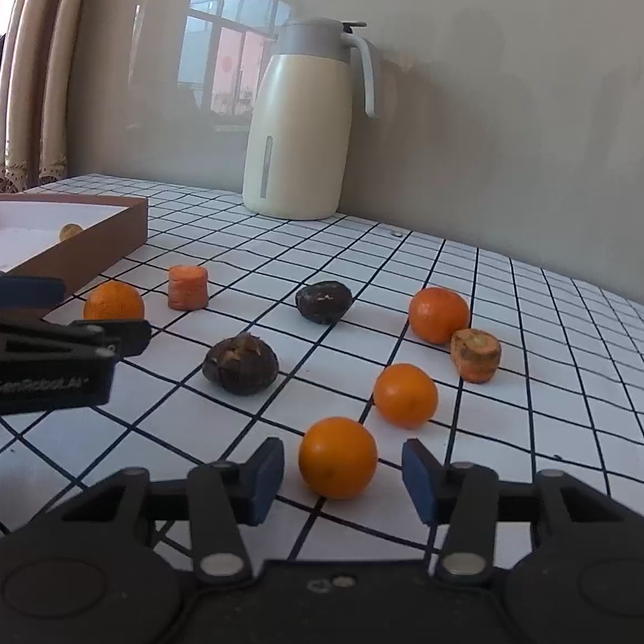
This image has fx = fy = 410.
5.8 cm wide hole, the round orange fruit near (337, 451) pass or not
Format: JSON Answer: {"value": true}
Before I pick it up, is the dark wrinkled fruit near (242, 364) wider than 2 cm? Format: JSON Answer: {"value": true}
What depth does the camera see the jug at? (in cm) Format: JSON Answer: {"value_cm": 43.6}
What's the as-the-crow-flies distance from the round orange fruit near (337, 451) to the jug near (300, 125)? (in cm) Format: JSON Answer: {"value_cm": 42.3}
Find the depth of the dark wrinkled fruit near (242, 364). (in cm) Format: JSON Answer: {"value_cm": 19.8}
